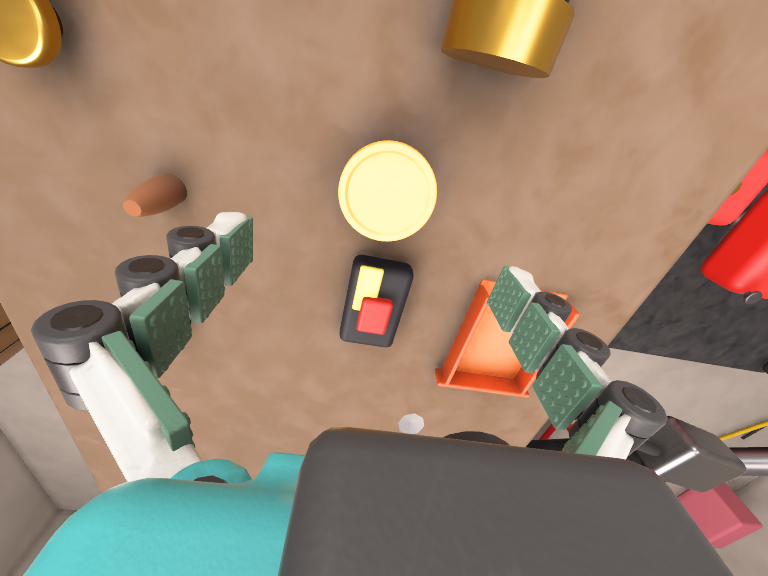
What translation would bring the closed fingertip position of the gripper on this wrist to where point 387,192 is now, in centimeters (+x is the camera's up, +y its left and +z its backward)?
(5.8, -0.5, -8.1)

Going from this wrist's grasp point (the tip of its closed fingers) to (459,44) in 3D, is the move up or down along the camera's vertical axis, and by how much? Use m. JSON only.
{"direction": "up", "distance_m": 0.129}

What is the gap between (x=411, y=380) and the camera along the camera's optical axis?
0.412 metres

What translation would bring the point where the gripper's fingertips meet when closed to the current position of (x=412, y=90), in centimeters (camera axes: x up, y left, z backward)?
(13.7, -2.3, -8.8)

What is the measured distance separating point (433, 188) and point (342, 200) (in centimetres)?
6.7

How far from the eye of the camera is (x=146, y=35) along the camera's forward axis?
216mm

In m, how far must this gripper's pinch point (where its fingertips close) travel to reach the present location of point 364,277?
0.140

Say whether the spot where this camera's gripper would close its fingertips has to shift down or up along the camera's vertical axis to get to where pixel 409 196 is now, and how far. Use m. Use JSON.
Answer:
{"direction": "up", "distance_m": 0.055}

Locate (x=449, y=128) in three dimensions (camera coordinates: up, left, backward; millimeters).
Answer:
(128, -52, -252)

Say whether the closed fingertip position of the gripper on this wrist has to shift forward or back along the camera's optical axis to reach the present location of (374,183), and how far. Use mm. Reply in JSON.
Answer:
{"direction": "forward", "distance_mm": 77}

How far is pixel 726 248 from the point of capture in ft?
2.666

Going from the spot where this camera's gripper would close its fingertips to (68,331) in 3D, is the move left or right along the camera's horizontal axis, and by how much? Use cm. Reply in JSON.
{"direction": "left", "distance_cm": 6.5}

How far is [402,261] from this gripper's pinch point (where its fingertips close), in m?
0.169

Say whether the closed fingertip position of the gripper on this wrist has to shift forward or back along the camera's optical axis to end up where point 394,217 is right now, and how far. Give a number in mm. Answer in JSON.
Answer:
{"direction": "forward", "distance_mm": 91}

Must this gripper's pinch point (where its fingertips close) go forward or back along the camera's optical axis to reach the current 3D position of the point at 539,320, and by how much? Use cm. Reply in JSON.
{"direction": "back", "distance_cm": 3.1}

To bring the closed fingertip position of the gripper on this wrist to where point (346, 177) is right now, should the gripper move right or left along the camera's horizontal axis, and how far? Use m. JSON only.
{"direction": "left", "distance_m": 0.024}

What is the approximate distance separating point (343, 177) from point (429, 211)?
0.068 metres

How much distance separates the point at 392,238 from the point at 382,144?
69 mm

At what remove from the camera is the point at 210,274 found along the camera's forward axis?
0.343 ft

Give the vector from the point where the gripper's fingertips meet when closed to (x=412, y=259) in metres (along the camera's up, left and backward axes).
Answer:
(0.016, -0.031, -0.166)
